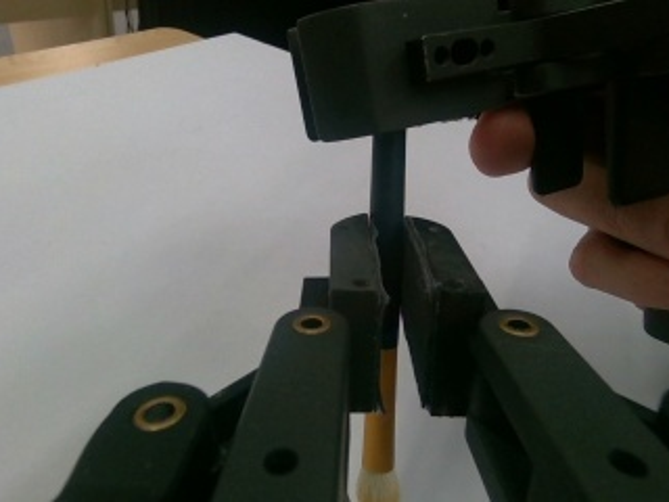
depth gap point 197,260 vs point 659,166 (cm): 13.4
depth separation point 285,350 to point 536,252 (cm): 23.8
point 312,283 distance to camera (cm): 9.3
est. distance point 55,162 to point 285,350 (cm): 28.2
